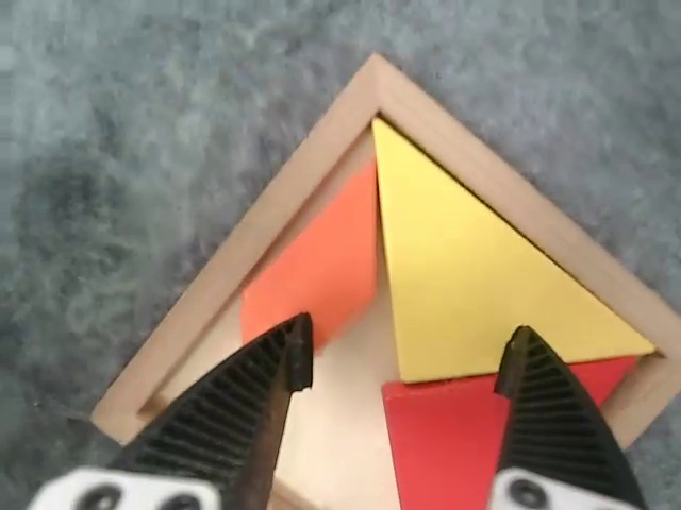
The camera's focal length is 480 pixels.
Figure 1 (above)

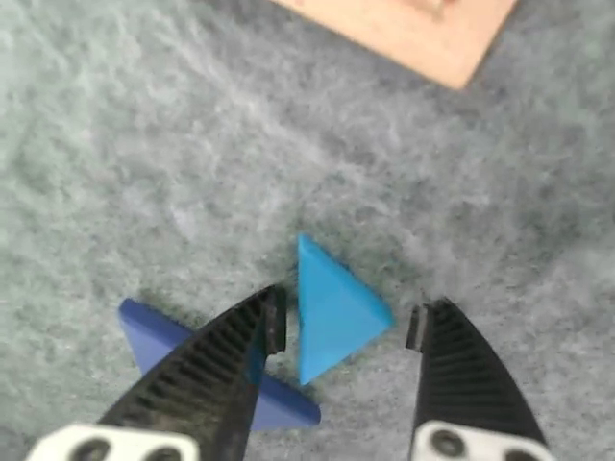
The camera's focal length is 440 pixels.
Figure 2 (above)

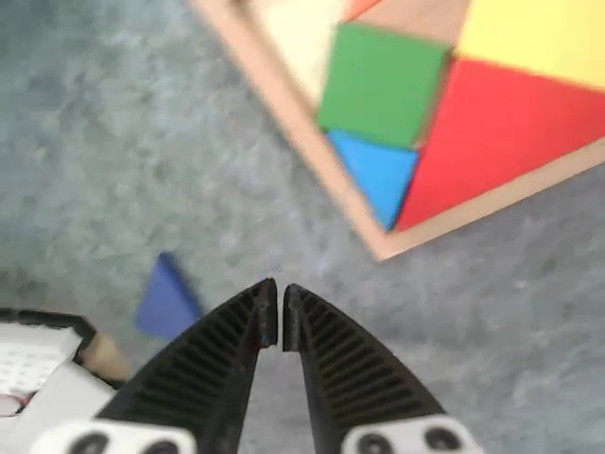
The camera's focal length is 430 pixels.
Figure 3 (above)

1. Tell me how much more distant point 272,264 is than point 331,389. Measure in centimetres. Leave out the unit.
10.8
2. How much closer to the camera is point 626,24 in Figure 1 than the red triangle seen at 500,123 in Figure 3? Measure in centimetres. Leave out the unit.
2.3
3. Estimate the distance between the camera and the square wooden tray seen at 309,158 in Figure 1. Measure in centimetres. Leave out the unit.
12.6
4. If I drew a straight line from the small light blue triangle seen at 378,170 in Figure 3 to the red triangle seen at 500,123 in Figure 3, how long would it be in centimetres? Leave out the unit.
4.4
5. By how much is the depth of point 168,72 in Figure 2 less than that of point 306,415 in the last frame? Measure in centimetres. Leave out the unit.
15.6
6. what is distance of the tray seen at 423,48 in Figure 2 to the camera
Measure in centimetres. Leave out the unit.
8.0
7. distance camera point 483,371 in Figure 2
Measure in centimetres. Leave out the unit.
9.0
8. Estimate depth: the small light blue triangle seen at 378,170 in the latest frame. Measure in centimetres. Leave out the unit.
16.2
